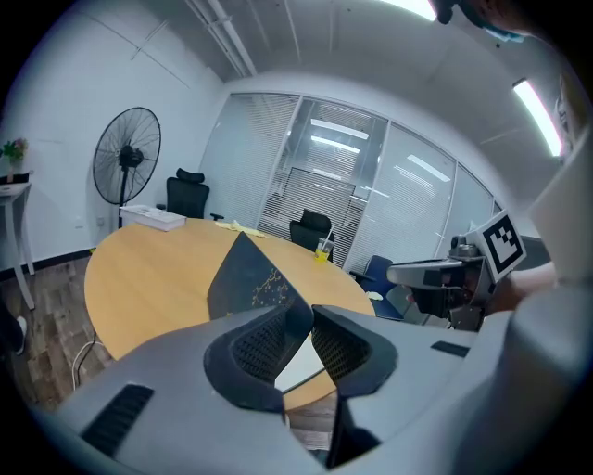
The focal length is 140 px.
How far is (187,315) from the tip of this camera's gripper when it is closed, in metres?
0.21

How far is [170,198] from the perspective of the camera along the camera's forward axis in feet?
3.85

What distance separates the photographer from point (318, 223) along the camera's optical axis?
4.280 ft

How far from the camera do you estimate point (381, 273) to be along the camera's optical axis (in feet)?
4.12

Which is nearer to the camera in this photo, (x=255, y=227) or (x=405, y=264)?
(x=405, y=264)

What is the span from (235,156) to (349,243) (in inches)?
66.68

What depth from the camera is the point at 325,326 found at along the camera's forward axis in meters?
0.08

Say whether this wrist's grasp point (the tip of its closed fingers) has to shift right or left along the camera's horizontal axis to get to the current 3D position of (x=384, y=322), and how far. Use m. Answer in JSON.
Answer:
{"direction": "right", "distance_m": 0.043}

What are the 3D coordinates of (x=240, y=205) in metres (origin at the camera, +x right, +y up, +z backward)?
(-0.661, 0.365, -1.553)

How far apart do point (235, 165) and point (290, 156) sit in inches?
26.32

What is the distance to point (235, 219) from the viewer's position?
1.58 meters

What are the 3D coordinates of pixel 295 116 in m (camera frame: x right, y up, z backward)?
(-0.021, 1.407, -1.340)

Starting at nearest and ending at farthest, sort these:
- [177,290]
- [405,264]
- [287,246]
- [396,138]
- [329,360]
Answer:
[329,360] < [405,264] < [177,290] < [287,246] < [396,138]

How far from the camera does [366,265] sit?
131.1cm

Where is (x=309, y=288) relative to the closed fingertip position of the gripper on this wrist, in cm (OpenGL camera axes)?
(3.0, -11.1, -31.3)

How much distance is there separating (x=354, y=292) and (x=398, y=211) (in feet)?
4.36

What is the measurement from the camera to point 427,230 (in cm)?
129.5

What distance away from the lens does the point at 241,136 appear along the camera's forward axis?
1450 mm

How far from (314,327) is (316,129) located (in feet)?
6.00

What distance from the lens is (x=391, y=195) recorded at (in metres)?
1.32

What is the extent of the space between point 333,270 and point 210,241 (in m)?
0.58

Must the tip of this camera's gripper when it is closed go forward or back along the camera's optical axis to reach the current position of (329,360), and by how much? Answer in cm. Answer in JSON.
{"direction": "back", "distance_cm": 3.5}

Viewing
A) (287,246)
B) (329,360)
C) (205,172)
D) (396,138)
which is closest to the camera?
(329,360)

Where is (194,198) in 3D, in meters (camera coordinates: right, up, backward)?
(-1.190, 0.447, -1.378)

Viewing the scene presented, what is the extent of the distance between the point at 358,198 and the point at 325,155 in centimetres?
58.9

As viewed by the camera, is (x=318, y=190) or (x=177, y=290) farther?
(x=318, y=190)

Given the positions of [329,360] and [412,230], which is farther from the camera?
[412,230]
